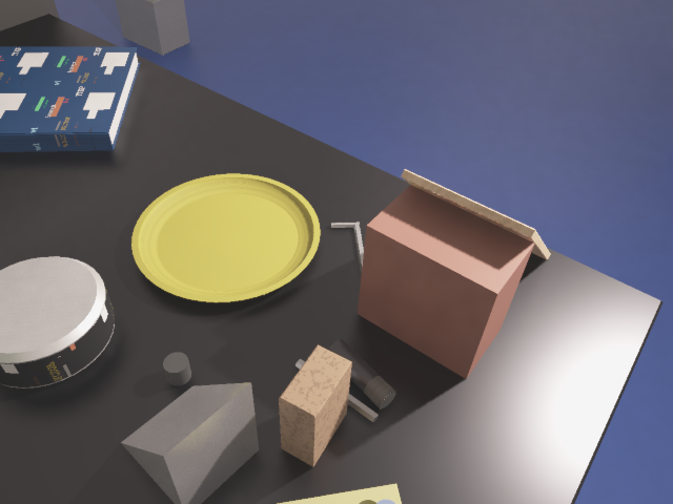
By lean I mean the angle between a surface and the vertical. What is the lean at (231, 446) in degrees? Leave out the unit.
0
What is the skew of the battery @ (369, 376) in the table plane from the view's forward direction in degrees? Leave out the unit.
43
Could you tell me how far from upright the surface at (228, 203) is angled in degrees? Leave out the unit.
90
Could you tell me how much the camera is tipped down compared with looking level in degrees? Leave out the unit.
45
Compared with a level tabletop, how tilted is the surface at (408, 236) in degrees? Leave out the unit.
0
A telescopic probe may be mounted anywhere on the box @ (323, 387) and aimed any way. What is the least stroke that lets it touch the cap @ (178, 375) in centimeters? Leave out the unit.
7
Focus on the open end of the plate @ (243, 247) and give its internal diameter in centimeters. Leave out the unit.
13
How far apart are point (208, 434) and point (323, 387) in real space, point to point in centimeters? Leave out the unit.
6
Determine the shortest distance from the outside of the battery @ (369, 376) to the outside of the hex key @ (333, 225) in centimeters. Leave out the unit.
6
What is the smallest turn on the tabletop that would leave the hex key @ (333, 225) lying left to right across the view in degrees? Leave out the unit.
85
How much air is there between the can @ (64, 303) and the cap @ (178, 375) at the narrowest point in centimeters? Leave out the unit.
5
